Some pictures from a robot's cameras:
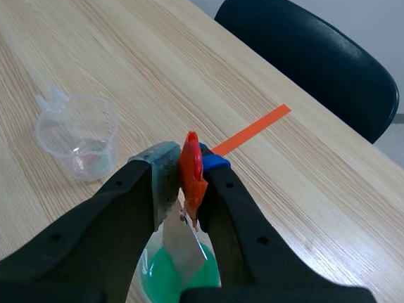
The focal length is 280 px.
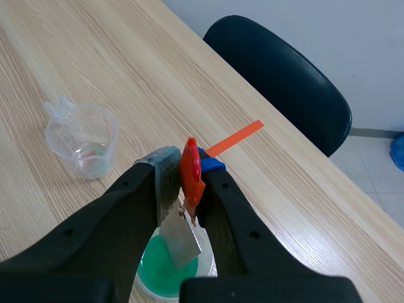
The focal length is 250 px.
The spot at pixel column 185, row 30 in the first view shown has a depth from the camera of 23.2 inches.
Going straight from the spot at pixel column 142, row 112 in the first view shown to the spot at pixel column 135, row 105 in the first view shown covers 0.8 inches.
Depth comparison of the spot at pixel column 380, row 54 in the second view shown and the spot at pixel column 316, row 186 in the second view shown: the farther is the spot at pixel column 380, row 54 in the second view shown.
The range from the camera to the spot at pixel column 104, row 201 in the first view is 3.1 inches.
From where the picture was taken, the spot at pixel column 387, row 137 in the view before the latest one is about 55.4 inches away.
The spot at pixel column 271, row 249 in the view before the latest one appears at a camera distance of 2.5 inches.
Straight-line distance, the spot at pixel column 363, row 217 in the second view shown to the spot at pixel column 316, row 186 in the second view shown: 4.0 inches.
